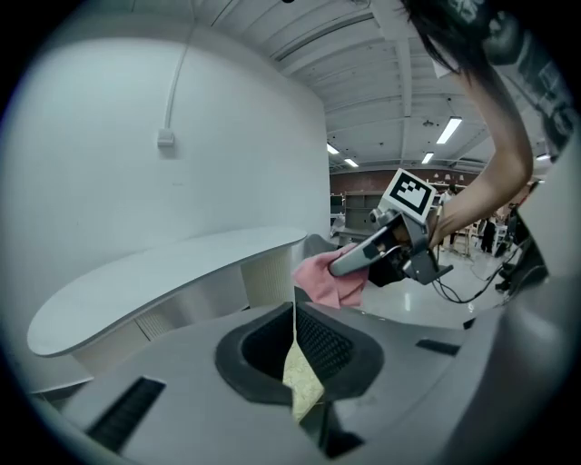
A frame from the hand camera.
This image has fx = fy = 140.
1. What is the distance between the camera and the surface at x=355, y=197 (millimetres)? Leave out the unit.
2051
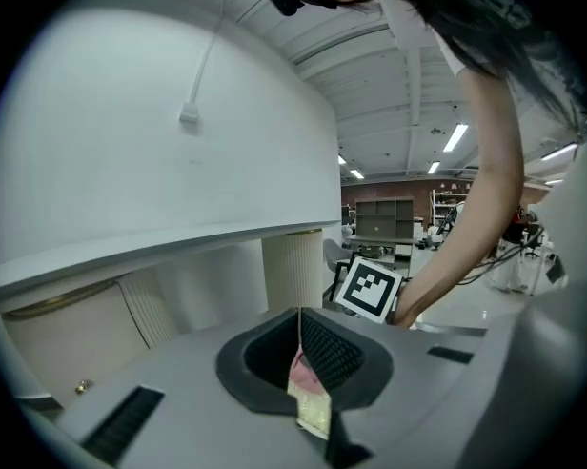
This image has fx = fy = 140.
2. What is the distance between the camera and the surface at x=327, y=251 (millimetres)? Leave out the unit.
1496
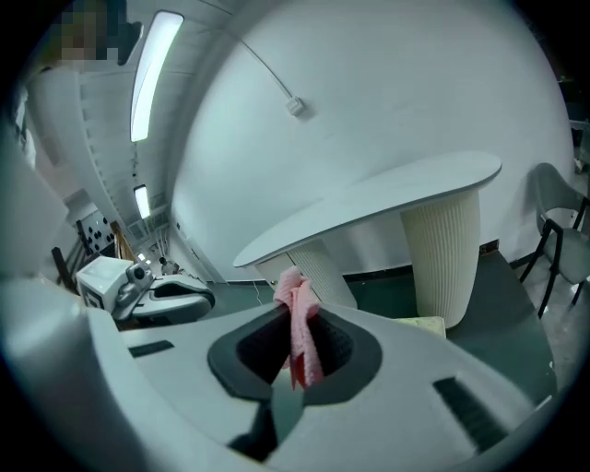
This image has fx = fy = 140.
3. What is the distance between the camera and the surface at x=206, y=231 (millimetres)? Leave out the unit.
2085
